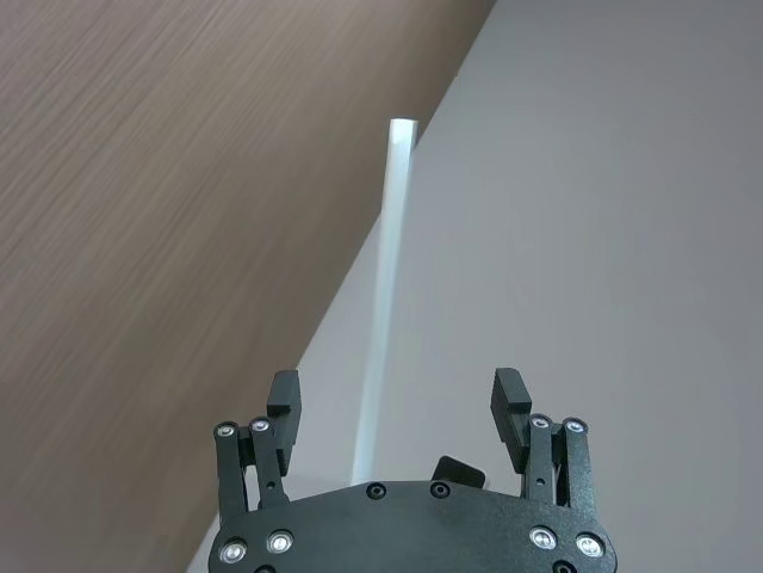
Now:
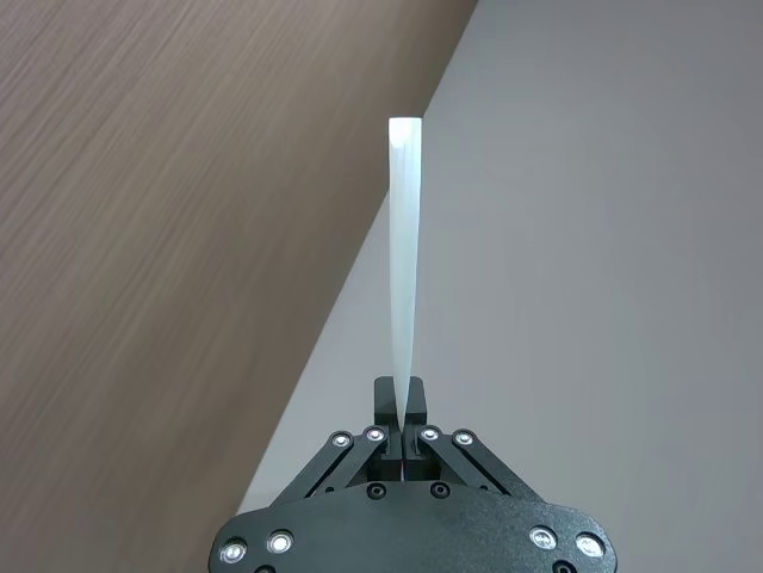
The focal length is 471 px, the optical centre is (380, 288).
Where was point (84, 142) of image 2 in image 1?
[117, 125]
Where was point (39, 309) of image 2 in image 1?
[69, 271]
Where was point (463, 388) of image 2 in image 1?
[453, 381]
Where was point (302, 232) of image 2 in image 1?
[307, 223]
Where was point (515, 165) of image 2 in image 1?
[515, 172]
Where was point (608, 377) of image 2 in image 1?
[592, 377]
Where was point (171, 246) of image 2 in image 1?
[186, 225]
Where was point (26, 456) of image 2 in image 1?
[49, 403]
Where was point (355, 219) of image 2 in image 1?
[359, 215]
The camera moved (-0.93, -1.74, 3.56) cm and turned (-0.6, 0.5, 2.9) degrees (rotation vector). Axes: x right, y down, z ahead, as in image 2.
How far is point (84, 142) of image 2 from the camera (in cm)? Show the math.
In image 1: (117, 125)
Lens distortion: small
Corrected for the turn = (117, 125) rotated by (0.6, -0.5, -2.9) degrees = (103, 132)
Parallax in x = 103 - 84 = 19 px
Pixels from centre = 103 - 380 = -277 px
Depth = (focal length * move right - pixels from centre * move ahead) / parallax = (471 * (-0.93) - (-277) * 3.56) / 19 = (-438.03 - (-986.12)) / 19 = 548.09 / 19 = 28.8 cm
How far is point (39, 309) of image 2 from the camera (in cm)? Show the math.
In image 1: (69, 271)
Lens distortion: small
Corrected for the turn = (69, 271) rotated by (0.6, -0.5, -2.9) degrees = (62, 282)
Parallax in y = 282 - 309 = -27 px
Pixels from centre = 282 - 288 = -6 px
Depth = (focal length * move down - pixels from centre * move ahead) / parallax = (471 * (-1.74) - (-6) * 3.56) / (-27) = (-819.54 - (-21.36)) / (-27) = -798.18 / (-27) = 29.6 cm
